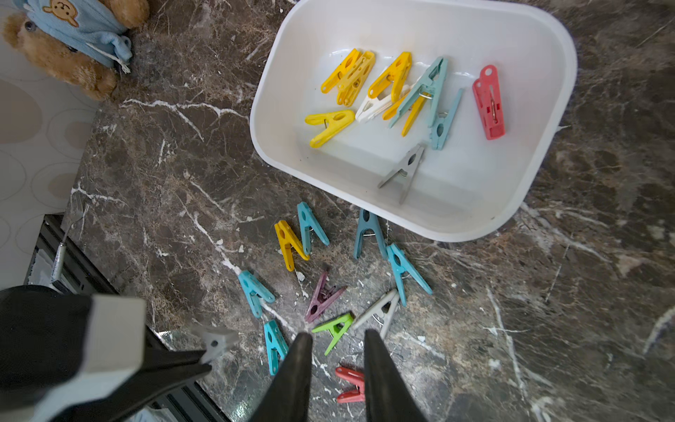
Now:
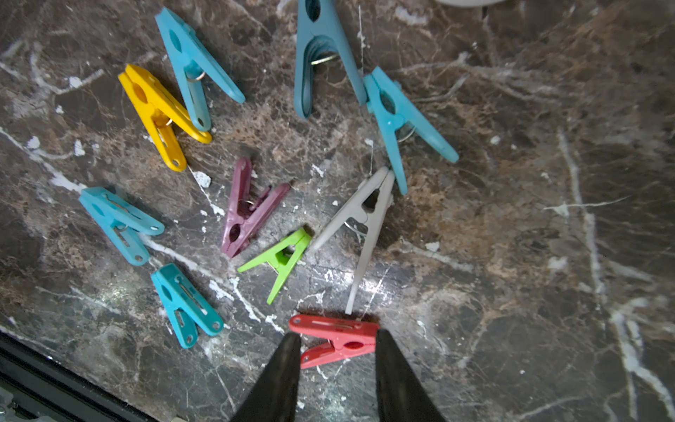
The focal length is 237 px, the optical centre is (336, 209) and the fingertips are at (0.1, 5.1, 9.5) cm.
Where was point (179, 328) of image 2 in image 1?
[271, 361]
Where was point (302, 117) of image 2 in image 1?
[356, 255]
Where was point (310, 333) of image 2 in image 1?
[346, 379]
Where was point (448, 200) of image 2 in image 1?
[429, 313]
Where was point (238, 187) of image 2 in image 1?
[319, 285]
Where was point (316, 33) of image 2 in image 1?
[366, 227]
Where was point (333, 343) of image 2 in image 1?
[359, 389]
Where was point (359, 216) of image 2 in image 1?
[380, 314]
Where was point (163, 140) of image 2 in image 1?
[287, 254]
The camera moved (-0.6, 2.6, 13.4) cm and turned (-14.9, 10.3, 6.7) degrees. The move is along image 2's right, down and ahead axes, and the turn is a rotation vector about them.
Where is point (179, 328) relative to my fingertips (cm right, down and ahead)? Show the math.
In image 1: (271, 361)
Lens distortion: small
Without the rotation = (271, 361) rotated by (14.9, -10.3, -6.7) degrees = (248, 299)
Shift in x = 248 - 179 = 69 px
Pixels from centre = 248 - 336 = -88 px
Depth = (focal length * move right - pixels from centre * move ahead) / shift = (237 * (-0.6) - (-88) * 13.4) / 69 = (-142.2 - (-1179.2)) / 69 = 1037 / 69 = 15.0 cm
Right of the camera: about -9.9 cm
Down from the camera: about 7.1 cm
From the fingertips = (right, down, depth) - fingertips = (-9.9, 7.1, 15.0) - (0.1, 5.1, 9.5) = (-10.0, 2.0, 5.5) cm
If I closed now, would that point be between the fingertips? no
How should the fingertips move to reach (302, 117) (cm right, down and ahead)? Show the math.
In image 1: (356, 255)
Lens distortion: small, but non-square pixels can throw off triangulation
Depth: about 11.8 cm
Right of the camera: about -1.7 cm
Down from the camera: about -4.3 cm
From the fingertips = (right, down, depth) - fingertips = (-1.7, -4.3, 11.8) - (0.1, 5.1, 9.5) = (-1.8, -9.4, 2.3) cm
If I closed now, would that point be between the fingertips? no
